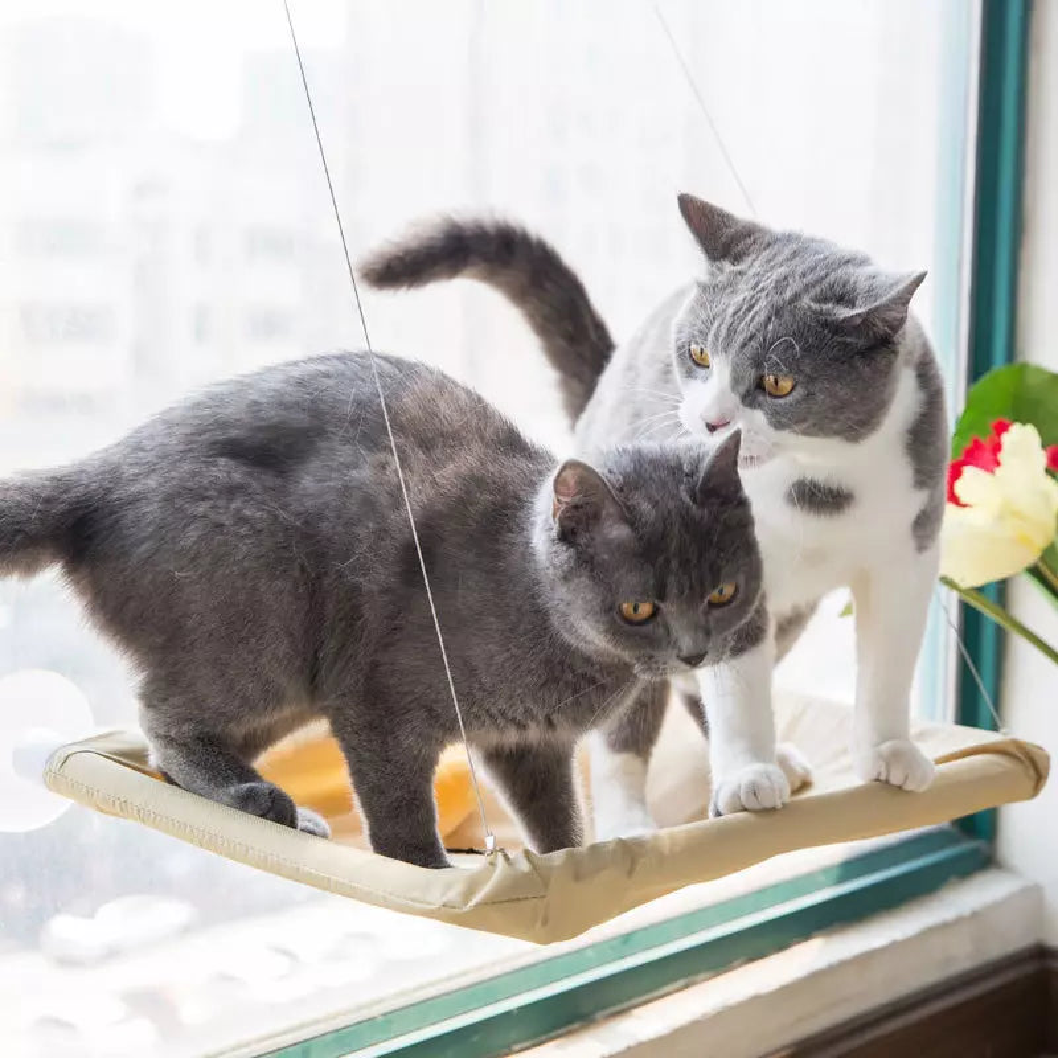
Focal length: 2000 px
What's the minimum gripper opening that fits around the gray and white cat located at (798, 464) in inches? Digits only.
8.2

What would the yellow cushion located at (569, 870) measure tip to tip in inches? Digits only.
19.8

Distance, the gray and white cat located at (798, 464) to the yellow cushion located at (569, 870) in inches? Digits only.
11.8

